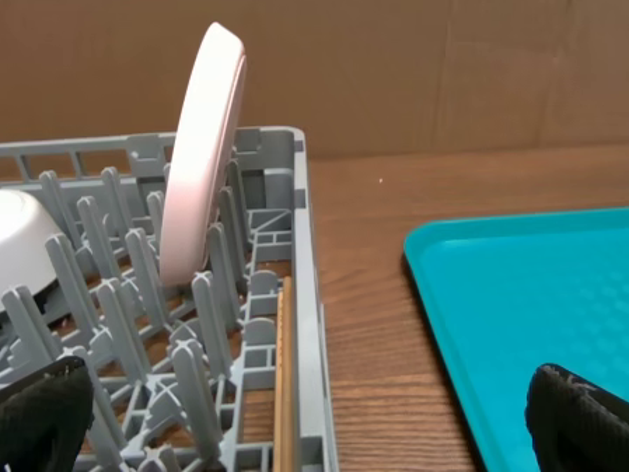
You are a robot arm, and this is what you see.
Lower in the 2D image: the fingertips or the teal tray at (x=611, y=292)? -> the fingertips
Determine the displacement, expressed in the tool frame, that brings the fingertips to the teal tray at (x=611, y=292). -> 0.234 m to the right; 0.133 m down; 0.223 m forward
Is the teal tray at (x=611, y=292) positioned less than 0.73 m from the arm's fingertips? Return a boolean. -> true
